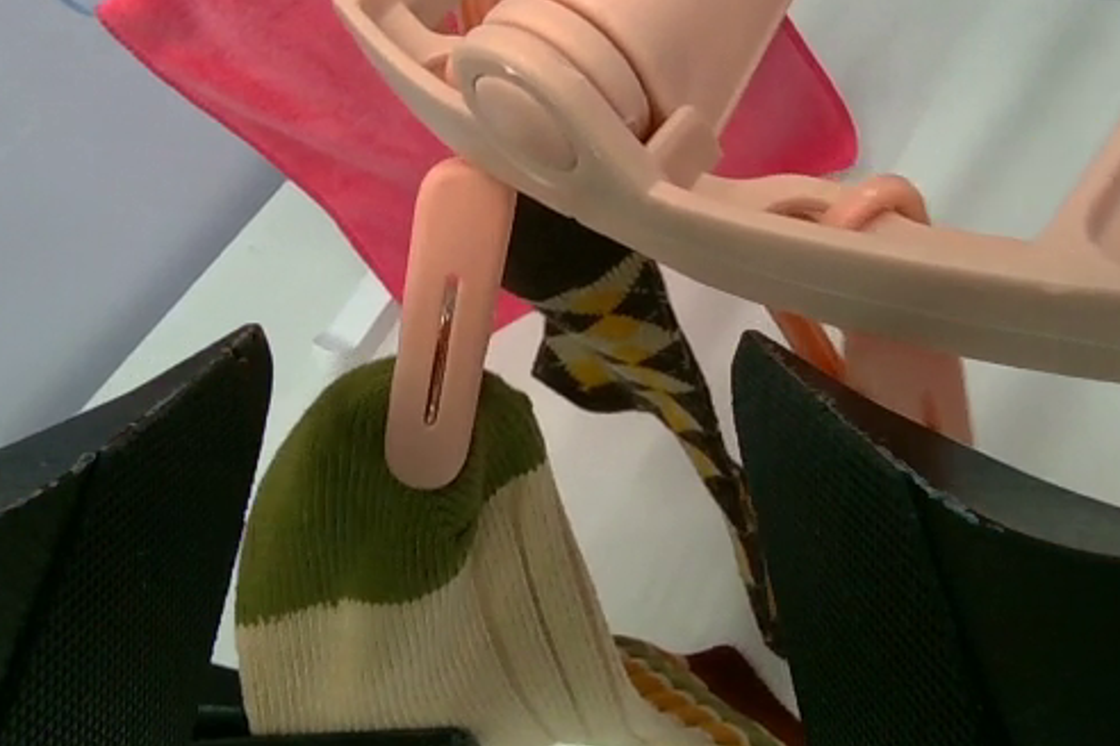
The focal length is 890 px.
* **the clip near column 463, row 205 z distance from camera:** 6in
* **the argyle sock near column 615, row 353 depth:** 10in
